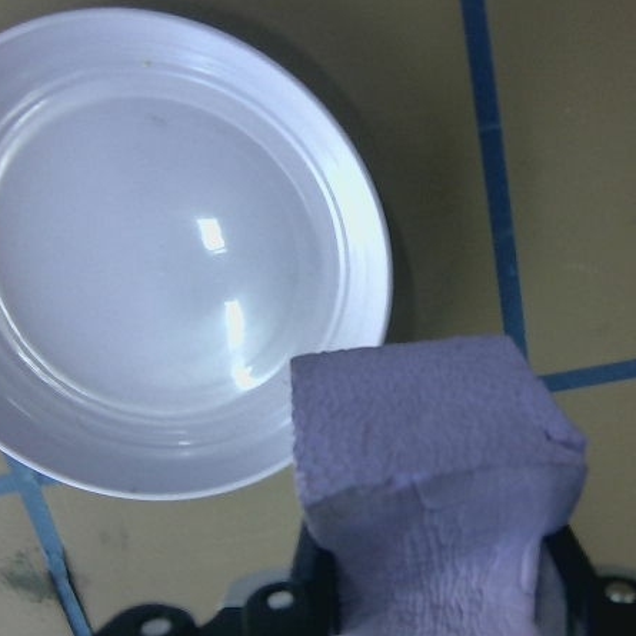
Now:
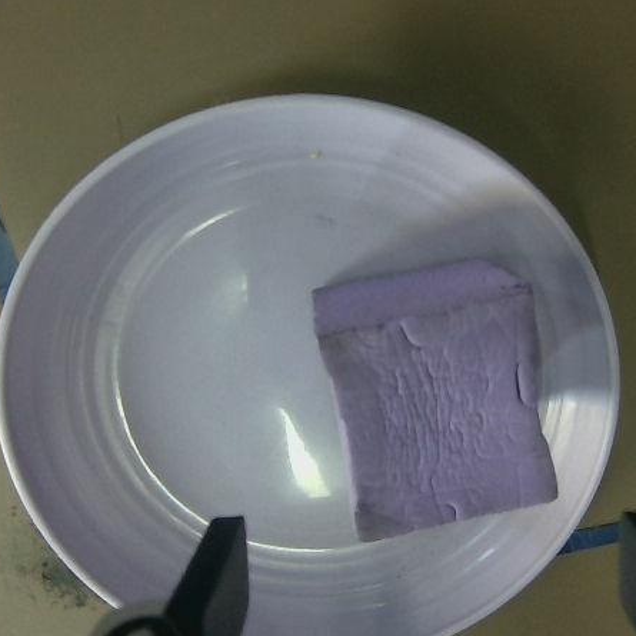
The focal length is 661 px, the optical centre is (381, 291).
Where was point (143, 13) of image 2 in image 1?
out of view
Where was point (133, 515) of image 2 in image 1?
[5, 366]
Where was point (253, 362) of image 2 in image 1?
[105, 241]
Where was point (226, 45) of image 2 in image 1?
out of view
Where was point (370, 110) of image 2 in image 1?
[179, 26]
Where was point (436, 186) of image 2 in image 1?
[245, 94]
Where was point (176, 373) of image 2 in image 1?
[41, 247]
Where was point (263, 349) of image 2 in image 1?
[113, 230]
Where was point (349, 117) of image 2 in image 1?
[165, 32]
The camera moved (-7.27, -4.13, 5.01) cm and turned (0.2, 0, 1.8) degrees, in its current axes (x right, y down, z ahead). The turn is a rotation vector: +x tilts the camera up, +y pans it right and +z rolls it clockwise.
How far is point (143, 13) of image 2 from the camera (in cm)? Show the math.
In image 1: out of view, so can't triangulate
Estimated depth ≈ 19.8 cm
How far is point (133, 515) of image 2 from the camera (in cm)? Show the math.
In image 1: (5, 366)
Lens distortion: small
With the camera's turn undone = (5, 366) rotated by (-0.2, 0, -1.8) degrees = (7, 380)
Disparity in y = 380 − 515 = -135 px
Pixels from centre = 380 − 291 = 89 px
Depth = (focal length × move down − pixels from centre × move ahead) ÷ disparity = (661 × (-4.13) − 89 × 5.01) ÷ (-135) = (-2729.93 − 445.89) ÷ (-135) = -3175.82 ÷ (-135) = 23.5 cm
